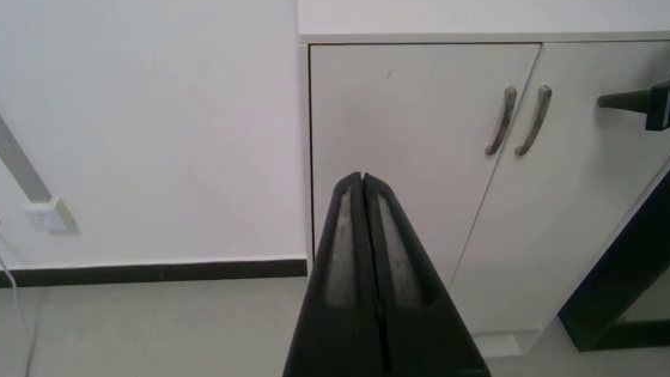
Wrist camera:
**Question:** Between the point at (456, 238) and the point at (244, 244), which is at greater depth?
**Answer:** The point at (244, 244)

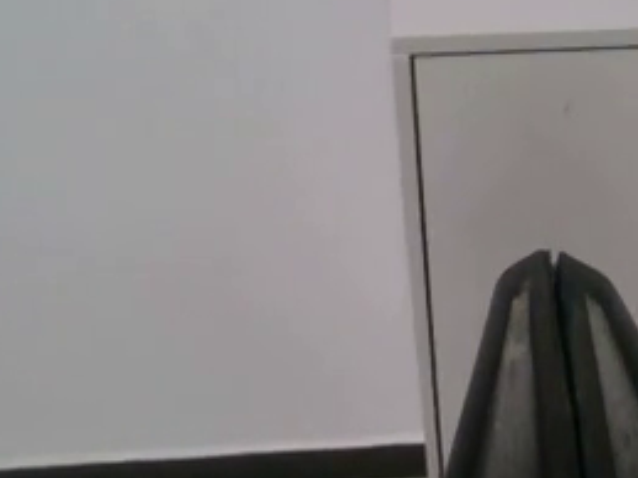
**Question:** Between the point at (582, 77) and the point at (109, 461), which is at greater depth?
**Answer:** The point at (109, 461)

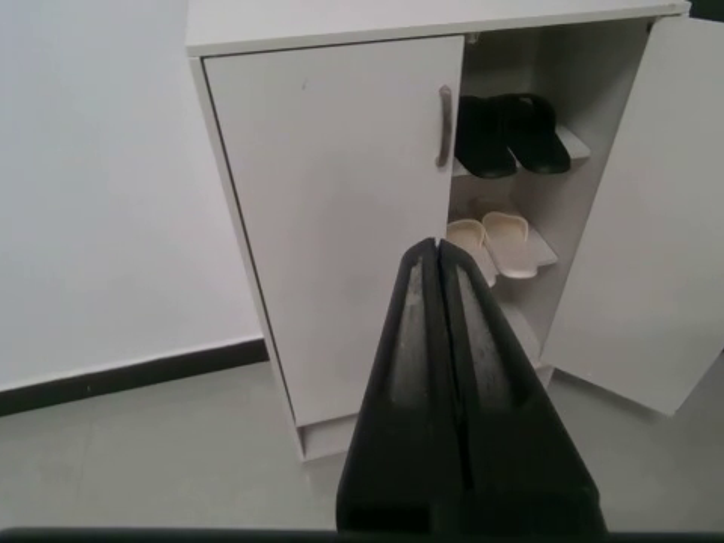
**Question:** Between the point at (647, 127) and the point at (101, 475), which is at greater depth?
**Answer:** The point at (101, 475)

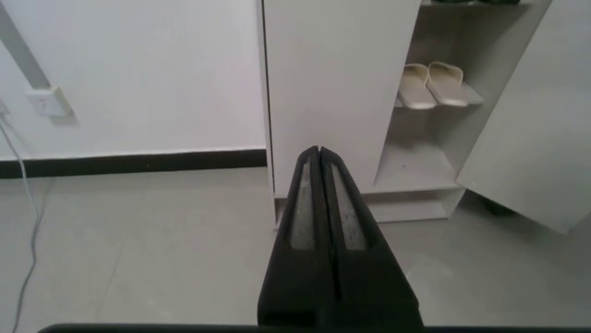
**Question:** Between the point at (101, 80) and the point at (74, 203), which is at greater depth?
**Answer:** The point at (74, 203)

